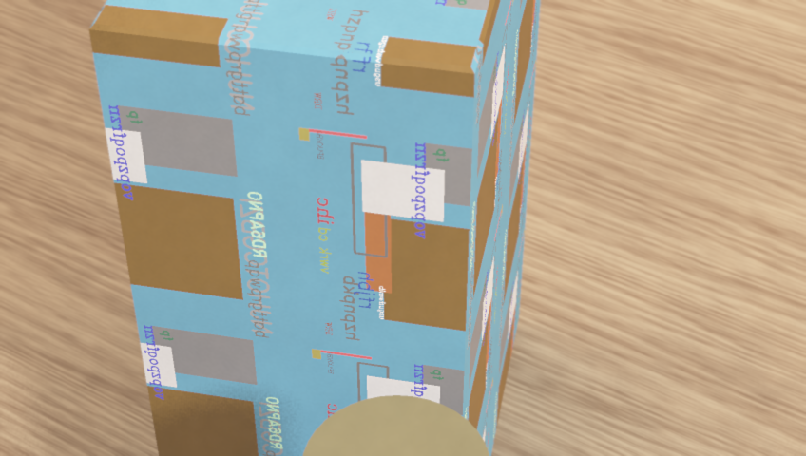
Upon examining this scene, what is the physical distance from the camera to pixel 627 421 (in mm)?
413

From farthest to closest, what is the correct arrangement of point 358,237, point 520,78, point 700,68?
point 700,68 > point 520,78 > point 358,237

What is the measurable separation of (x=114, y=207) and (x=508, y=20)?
8.33 inches

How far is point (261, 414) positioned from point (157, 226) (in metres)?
0.05

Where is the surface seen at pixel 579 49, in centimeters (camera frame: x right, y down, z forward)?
(6.1, -6.2, 54.0)

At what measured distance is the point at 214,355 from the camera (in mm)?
314

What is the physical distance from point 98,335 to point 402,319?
0.17m

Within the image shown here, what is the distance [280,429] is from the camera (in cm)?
32.6

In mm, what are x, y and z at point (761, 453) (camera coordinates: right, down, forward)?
(93, 59, 405)

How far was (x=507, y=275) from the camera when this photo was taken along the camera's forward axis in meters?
0.38

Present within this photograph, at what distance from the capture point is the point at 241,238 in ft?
0.95

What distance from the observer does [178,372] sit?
1.050 feet

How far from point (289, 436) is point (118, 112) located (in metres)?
0.09

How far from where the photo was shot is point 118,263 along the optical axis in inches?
18.09

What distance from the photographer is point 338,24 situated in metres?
0.27

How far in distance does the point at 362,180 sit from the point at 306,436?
7.3 centimetres

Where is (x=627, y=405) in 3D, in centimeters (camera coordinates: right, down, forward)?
(6.0, 4.8, 41.7)

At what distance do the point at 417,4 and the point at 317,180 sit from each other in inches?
1.42

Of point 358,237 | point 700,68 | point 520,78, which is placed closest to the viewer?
point 358,237

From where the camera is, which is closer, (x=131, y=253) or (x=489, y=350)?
(x=131, y=253)

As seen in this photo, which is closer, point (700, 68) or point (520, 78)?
point (520, 78)

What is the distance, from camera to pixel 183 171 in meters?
0.28
